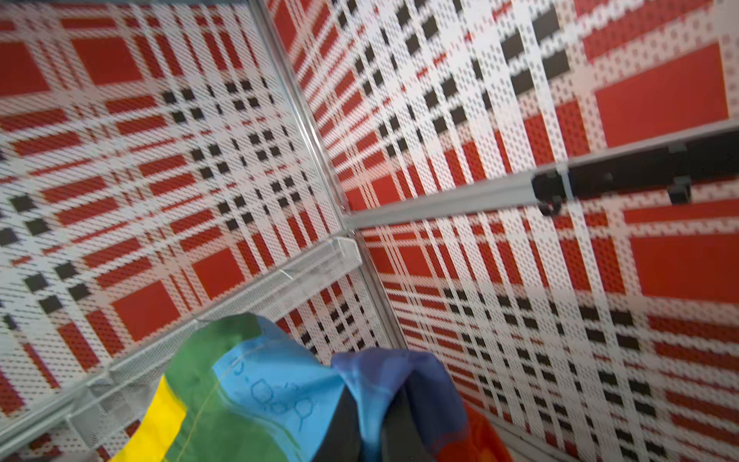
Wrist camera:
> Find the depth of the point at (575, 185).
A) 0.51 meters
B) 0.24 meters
B)
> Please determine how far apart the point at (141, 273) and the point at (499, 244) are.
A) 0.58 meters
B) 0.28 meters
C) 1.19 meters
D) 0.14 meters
A)
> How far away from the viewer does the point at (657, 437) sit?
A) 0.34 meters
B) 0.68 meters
A)
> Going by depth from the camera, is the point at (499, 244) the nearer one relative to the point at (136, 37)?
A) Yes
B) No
A)
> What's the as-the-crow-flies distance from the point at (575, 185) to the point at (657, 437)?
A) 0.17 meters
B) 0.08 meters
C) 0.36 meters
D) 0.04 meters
C)
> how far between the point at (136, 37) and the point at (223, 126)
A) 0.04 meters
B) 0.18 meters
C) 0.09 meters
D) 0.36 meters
B)
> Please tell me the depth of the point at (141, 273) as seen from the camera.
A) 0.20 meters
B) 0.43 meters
B)
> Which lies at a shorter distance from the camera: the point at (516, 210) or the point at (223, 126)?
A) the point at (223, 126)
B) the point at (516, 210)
B)
